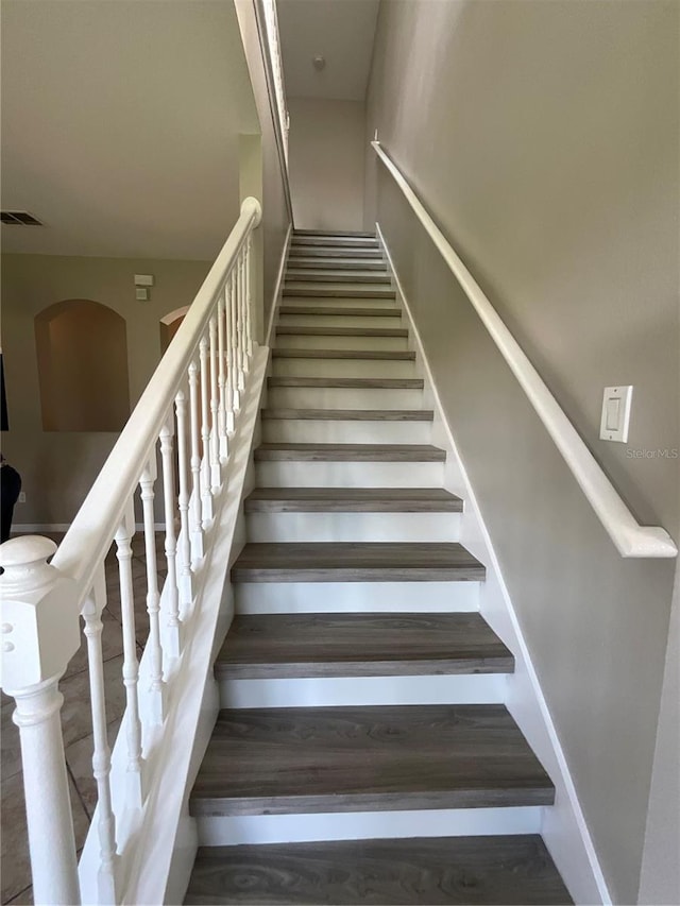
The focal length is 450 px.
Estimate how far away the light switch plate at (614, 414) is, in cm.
86.9
